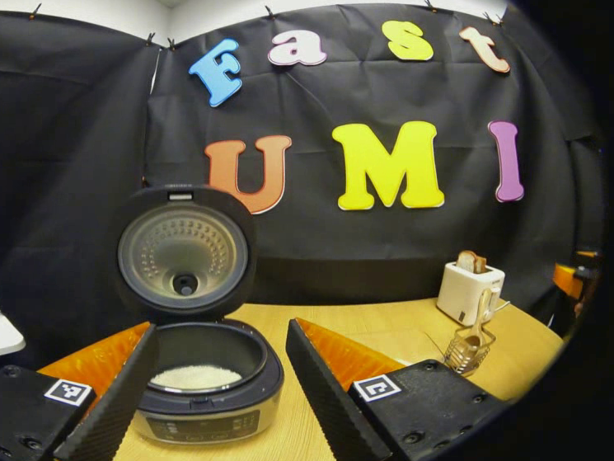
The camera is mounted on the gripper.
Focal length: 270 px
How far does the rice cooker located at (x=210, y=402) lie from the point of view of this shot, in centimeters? Approx. 19.2 centimeters.
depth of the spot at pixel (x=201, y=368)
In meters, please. Approx. 0.347 meters.
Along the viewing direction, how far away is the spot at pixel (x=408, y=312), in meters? Approx. 0.715 meters.
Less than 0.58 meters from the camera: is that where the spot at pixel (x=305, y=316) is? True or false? False.
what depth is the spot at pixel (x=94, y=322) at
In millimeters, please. Approx. 676 millimeters.
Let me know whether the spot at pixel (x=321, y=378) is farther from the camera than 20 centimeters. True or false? False.
